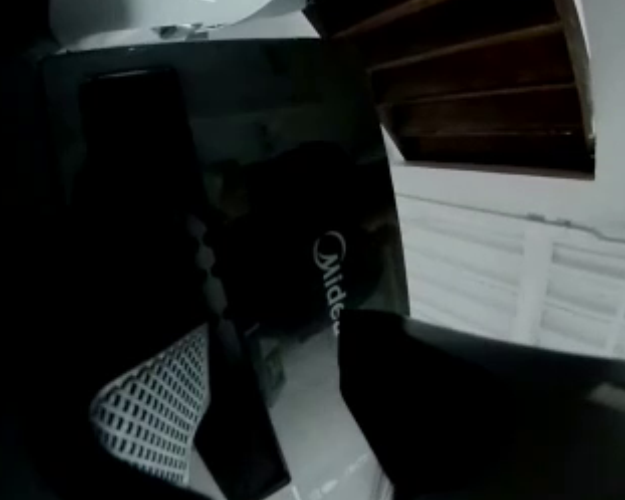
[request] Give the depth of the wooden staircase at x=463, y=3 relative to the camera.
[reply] About 0.98 m.
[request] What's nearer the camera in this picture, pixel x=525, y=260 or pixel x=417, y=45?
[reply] Pixel x=417, y=45 is the nearer one.
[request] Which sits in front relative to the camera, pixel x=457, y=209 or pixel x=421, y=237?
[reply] Pixel x=457, y=209 is the nearer one.
